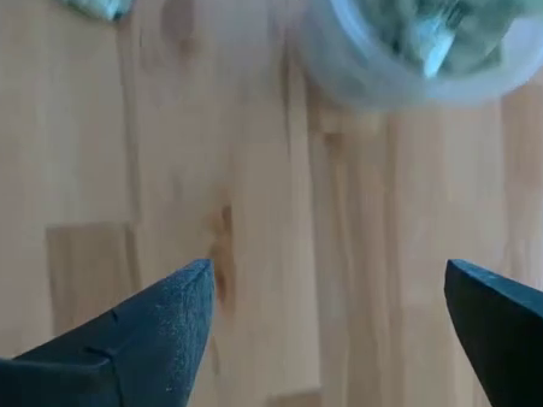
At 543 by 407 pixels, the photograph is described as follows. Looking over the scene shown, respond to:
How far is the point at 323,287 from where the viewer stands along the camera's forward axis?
0.717 feet

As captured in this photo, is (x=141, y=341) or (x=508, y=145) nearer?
(x=141, y=341)

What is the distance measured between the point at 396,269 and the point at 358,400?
0.079 m

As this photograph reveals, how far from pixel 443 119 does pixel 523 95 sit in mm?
64

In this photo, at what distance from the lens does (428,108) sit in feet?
0.762

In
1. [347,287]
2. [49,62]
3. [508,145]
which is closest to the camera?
[49,62]

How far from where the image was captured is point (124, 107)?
200 mm

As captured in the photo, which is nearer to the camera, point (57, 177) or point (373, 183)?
point (57, 177)

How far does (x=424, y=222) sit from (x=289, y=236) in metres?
0.084

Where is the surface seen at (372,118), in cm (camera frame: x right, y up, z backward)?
(5.9, 4.9, -22.5)

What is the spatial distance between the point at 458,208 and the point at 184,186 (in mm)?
164

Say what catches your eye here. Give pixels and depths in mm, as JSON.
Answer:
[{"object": "cup", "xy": [435, 33], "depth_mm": 149}]

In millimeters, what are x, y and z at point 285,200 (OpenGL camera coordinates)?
(8, 2, -215)

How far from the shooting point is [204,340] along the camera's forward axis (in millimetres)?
99

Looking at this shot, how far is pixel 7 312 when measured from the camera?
18.9 centimetres

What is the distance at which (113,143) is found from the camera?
198 mm

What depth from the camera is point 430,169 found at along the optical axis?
232mm

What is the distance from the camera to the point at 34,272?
19.1 centimetres
